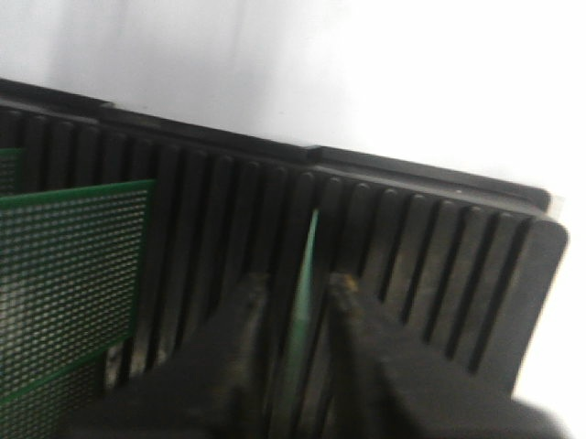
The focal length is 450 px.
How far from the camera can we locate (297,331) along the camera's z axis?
15.8cm

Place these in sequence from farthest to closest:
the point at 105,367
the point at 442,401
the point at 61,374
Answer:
the point at 105,367 > the point at 61,374 > the point at 442,401

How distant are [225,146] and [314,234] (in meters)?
0.044

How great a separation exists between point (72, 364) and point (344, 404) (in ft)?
0.330

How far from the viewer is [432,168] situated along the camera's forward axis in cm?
17.8

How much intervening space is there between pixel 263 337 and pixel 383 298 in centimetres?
6.8

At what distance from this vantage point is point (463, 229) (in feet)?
0.478

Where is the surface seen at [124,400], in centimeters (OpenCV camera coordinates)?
(-2.3, 2.7, 6.2)

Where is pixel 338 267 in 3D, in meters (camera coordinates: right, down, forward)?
(0.015, 0.023, 0.152)

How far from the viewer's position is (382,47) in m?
0.175

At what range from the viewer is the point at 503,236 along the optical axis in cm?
14.4

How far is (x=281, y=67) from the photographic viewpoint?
179mm

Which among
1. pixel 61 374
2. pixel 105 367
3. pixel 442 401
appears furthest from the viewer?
pixel 105 367

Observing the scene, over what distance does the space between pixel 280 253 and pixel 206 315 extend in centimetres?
3.5

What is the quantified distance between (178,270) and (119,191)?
0.035 meters

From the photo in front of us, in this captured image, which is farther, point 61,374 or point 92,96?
point 92,96

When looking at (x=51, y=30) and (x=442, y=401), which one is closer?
(x=442, y=401)

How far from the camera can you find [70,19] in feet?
0.603

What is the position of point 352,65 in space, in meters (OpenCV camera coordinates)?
(0.023, -0.053, 0.177)

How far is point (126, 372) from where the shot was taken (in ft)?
0.552

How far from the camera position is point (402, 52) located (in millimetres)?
175

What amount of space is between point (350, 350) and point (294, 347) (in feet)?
0.258
